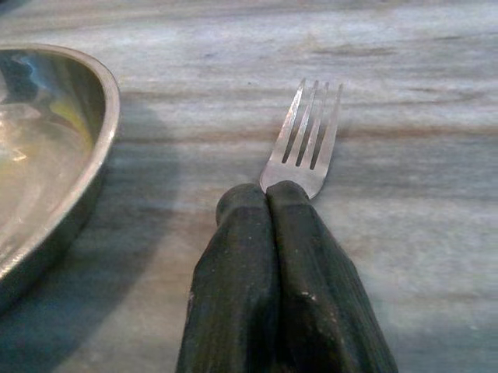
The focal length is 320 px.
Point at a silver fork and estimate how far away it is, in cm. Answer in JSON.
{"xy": [306, 169], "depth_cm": 11.5}
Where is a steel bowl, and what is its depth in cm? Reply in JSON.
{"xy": [59, 95], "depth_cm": 13.4}
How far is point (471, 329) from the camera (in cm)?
7.6
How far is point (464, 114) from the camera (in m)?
0.128
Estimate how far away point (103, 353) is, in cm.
7.9
